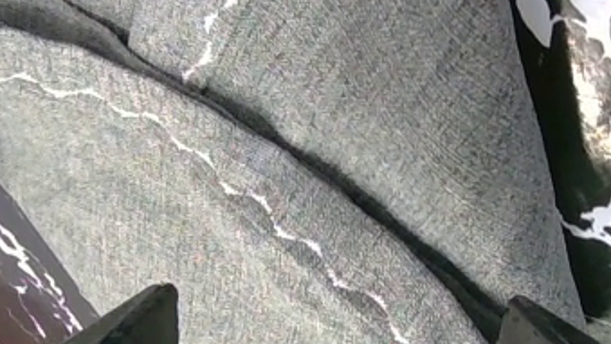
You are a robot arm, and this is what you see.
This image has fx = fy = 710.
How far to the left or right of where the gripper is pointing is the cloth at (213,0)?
Estimate: 3.1 centimetres left.
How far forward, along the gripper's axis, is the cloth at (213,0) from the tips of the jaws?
Around 8.3 centimetres forward.
